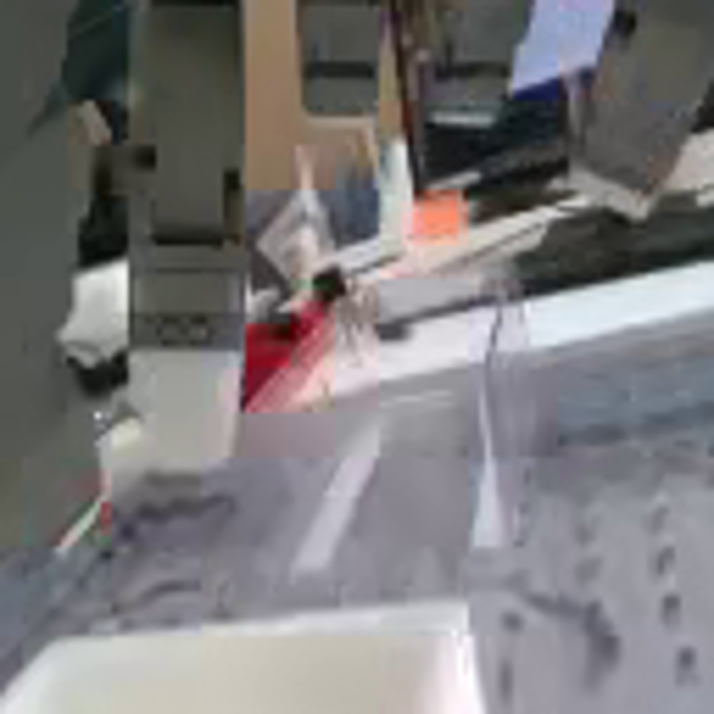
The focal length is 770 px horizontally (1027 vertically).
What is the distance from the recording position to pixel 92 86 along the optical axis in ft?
4.353

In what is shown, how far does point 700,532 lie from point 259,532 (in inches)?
7.73

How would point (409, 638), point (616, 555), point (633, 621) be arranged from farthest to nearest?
point (616, 555)
point (633, 621)
point (409, 638)

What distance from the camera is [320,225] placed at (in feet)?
4.219

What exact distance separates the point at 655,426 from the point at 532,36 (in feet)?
2.623

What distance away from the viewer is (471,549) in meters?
0.307

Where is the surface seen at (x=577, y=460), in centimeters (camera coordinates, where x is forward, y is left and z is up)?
(35.2, -9.8, -3.5)

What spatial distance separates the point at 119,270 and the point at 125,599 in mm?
826

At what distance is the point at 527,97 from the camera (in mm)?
1080

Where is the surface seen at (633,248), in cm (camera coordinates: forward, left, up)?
(89.9, -31.4, 9.4)

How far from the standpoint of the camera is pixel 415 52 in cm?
113.0

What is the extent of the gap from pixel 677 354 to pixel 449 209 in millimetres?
708

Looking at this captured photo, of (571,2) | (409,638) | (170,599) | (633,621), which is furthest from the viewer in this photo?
(571,2)

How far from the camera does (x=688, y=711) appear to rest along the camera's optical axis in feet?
0.672

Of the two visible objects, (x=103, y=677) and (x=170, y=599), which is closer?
(x=103, y=677)

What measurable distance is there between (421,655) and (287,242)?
42.95 inches

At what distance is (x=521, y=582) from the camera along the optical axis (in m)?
0.277

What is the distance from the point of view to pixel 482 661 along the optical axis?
9.65 inches

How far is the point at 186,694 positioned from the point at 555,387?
0.307 meters

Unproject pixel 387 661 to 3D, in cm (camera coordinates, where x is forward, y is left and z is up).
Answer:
(15.9, -0.6, -4.8)

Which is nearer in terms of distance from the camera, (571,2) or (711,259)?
(711,259)

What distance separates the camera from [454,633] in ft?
0.507

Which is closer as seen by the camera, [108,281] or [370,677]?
[370,677]
